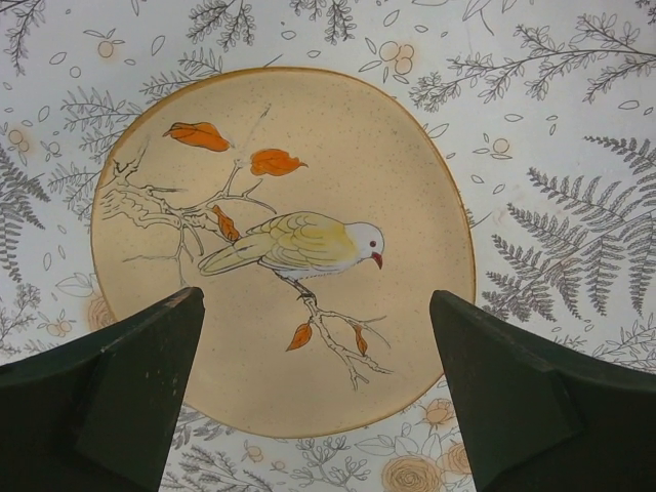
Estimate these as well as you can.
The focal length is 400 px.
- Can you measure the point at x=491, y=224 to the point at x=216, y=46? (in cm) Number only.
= 16.9
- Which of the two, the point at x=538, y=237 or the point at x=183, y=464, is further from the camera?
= point at x=183, y=464
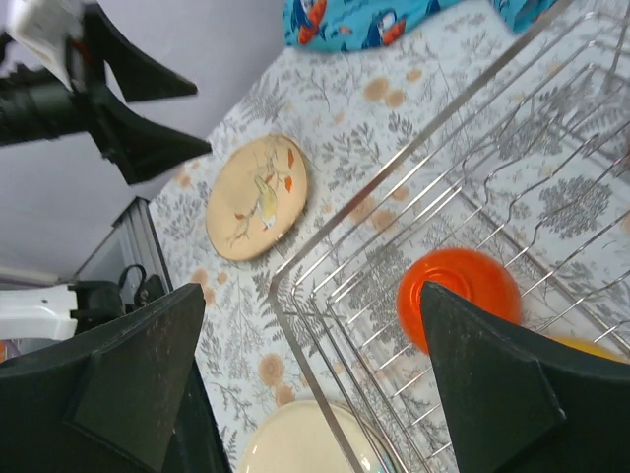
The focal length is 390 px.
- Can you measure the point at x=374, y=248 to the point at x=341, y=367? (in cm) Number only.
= 14.4
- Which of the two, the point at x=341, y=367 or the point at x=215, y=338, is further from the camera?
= point at x=215, y=338
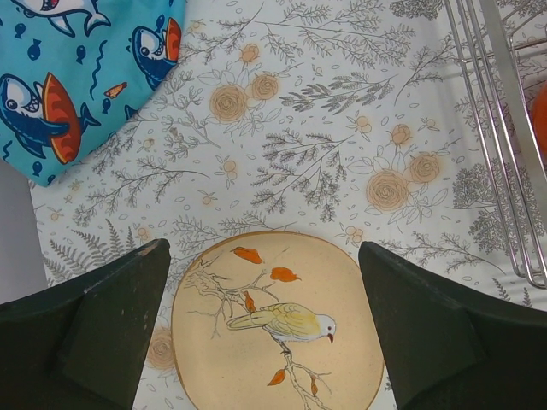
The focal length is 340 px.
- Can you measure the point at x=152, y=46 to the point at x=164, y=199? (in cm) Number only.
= 15.9
